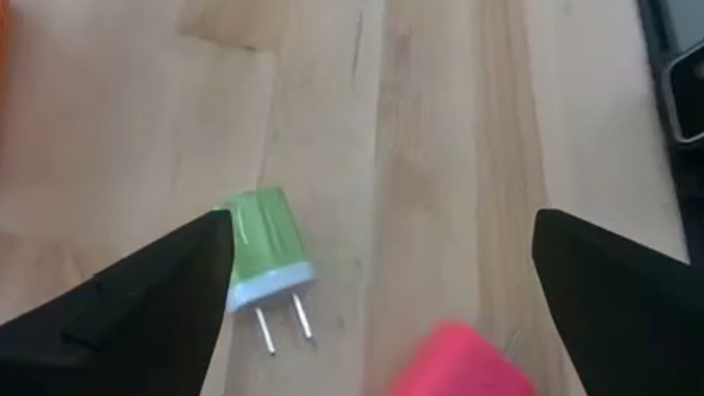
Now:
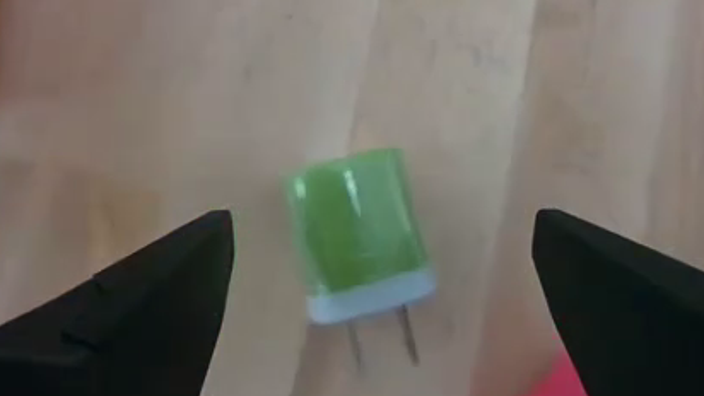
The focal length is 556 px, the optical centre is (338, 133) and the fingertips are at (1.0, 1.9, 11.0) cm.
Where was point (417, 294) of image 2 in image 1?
[302, 279]
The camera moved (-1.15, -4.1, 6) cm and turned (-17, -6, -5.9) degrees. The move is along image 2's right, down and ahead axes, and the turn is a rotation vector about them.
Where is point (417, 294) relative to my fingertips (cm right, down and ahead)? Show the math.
In image 1: (302, 279)
Lens distortion: small
Corrected for the turn = (302, 279) rotated by (17, 6, 5.9) degrees = (355, 109)
Disparity in y = 109 - 294 = -185 px
Pixels from centre = 109 - 133 = -24 px
Depth = (focal length * move down - pixels from centre * move ahead) / disparity = (556 * (-4.1) - (-24) * 6) / (-185) = (-2279.6 - (-144)) / (-185) = -2135.6 / (-185) = 11.5 cm
Right of the camera = (x - centre x) * depth / focal length = (417 - 338) * 11.5 / 556 = 1.6 cm
Down from the camera = (y - centre y) * depth / focal length = (294 - 133) * 11.5 / 556 = 3.3 cm
Offset = (right, down, depth) - fingertips = (1.6, 3.3, 11.5) - (1.0, 1.9, 11.0) = (0.6, 1.4, 0.5) cm
Would closing now pinch that exact spot? maybe
